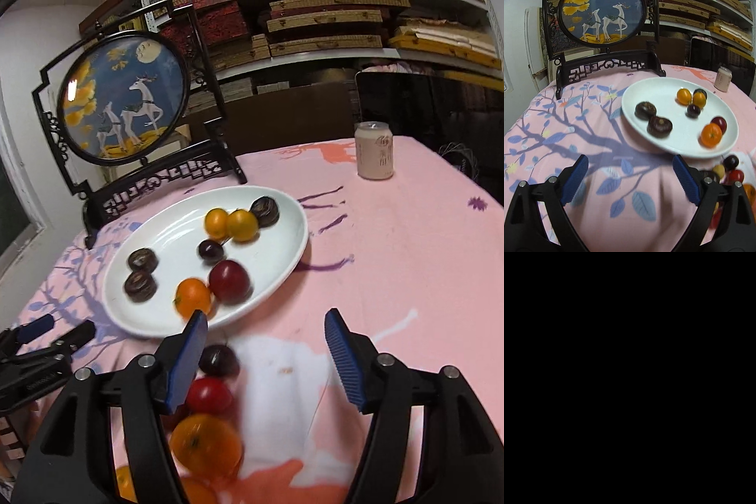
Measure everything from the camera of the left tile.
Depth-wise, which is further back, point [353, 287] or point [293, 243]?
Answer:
point [293, 243]
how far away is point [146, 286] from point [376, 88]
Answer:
108.8 cm
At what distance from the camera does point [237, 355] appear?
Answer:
18.2 cm
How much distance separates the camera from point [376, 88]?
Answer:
73.1 cm
